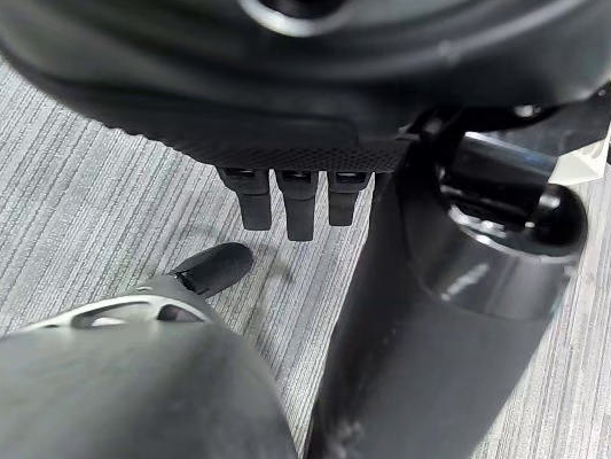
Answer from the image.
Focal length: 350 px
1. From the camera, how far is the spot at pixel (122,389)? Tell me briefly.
Its depth is about 0.117 m.
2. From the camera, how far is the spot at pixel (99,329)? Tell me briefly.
Its depth is about 0.155 m.
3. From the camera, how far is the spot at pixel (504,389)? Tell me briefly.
Its depth is about 0.078 m.
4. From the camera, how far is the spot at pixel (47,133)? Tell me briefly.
Its depth is about 0.571 m.
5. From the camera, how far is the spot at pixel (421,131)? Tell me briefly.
Its depth is about 0.067 m.
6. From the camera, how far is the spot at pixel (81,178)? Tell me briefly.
Its depth is about 0.579 m.
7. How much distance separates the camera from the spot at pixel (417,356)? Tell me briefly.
I'd estimate 0.077 m.
